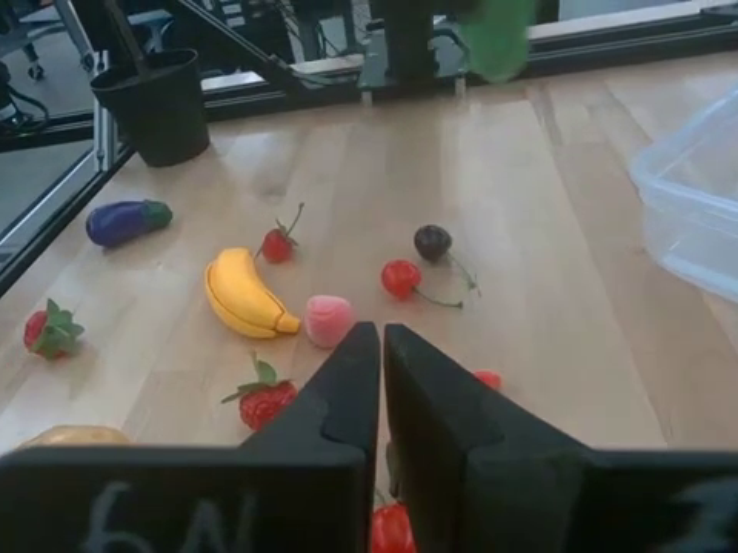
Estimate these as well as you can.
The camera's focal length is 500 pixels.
More than 2 centimeters wide: is that true of the yellow banana at (x=248, y=307)?
yes
Estimate the distance from the camera to the yellow banana at (x=248, y=307). Give it in centimetres. Leave out the unit.
31.5
